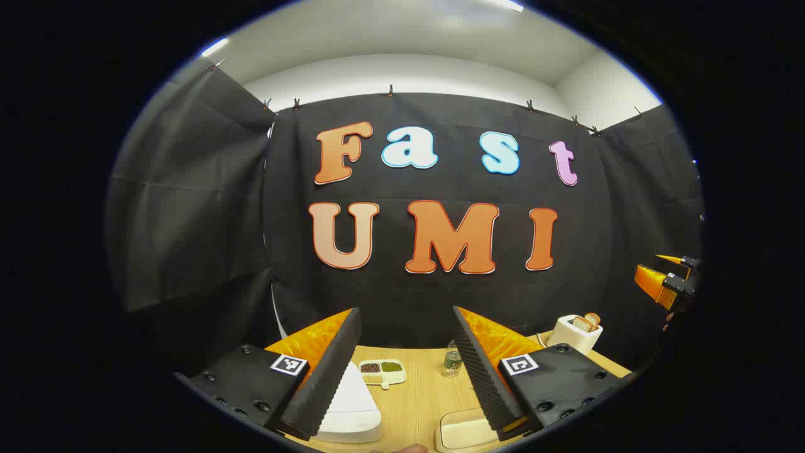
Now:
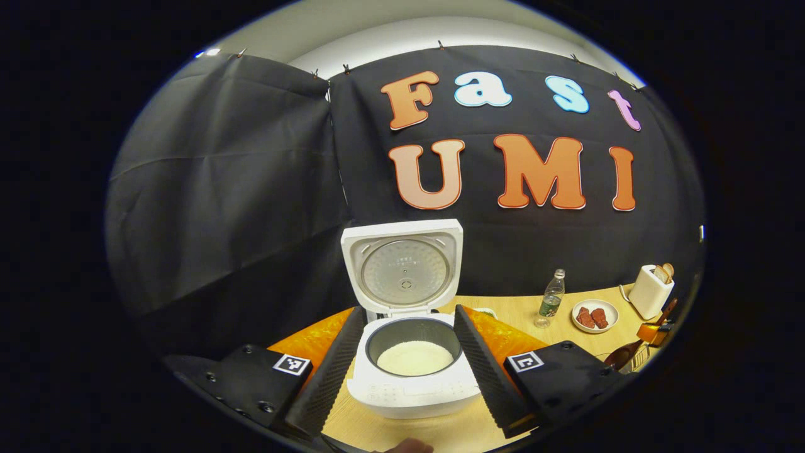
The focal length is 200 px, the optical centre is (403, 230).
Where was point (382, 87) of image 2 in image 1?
[318, 134]
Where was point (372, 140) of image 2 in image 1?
[298, 189]
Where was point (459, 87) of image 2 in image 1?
[389, 144]
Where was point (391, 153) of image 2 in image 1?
[311, 208]
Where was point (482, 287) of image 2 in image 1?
[390, 340]
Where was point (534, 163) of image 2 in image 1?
[445, 231]
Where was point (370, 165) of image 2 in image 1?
[293, 215]
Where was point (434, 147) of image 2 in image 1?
[350, 208]
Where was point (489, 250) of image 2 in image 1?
[395, 310]
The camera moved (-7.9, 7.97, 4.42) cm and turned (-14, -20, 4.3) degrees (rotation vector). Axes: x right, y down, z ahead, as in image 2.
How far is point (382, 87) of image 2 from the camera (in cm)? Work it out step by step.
In image 1: (318, 134)
Lens distortion: too large to triangulate
Depth by eye ~ 75.6 cm
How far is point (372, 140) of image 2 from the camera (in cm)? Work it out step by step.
In image 1: (298, 189)
Lens distortion: too large to triangulate
Depth by eye ~ 89.7 cm
